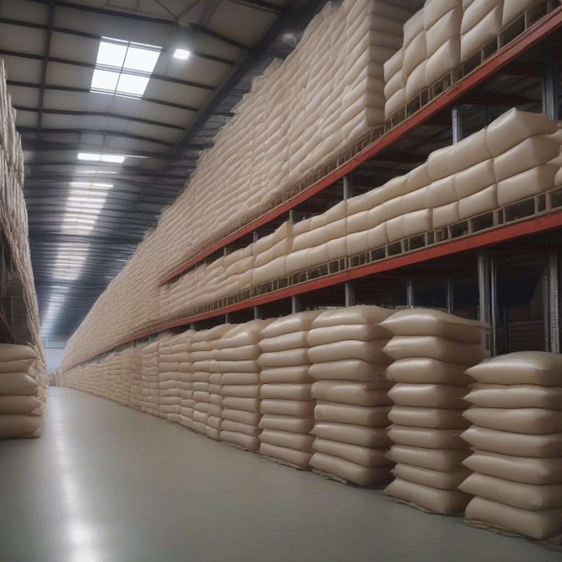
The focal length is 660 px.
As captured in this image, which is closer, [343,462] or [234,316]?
[343,462]

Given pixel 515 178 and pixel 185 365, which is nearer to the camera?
pixel 515 178

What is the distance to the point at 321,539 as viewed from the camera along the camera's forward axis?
4586mm

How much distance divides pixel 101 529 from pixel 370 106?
5206mm

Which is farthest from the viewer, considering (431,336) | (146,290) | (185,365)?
(146,290)

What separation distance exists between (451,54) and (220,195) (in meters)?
7.18

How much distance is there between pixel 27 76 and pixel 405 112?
33.7 ft

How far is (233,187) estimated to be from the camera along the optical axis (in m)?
12.2

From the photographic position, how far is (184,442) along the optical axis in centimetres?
1099

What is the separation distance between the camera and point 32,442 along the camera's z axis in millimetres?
11016

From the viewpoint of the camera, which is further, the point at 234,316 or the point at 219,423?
the point at 234,316

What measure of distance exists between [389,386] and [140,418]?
11.0 metres

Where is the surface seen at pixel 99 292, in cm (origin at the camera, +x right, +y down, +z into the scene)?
(-1273, 83, 4647)

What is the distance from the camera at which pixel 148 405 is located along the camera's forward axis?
17.7m

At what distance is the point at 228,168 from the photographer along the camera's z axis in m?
12.4

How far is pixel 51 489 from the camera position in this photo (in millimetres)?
6594

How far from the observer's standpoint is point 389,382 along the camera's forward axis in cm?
663

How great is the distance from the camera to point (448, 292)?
8648 mm

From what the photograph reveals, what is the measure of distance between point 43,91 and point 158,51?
3260mm

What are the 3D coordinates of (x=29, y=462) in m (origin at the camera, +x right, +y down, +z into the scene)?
(-3.22, 2.33, 8.48)

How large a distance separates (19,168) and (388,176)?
21.5ft

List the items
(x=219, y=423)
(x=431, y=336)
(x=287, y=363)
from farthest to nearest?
(x=219, y=423)
(x=287, y=363)
(x=431, y=336)

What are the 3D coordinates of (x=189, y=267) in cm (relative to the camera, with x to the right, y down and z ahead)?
(-212, -31, 1536)
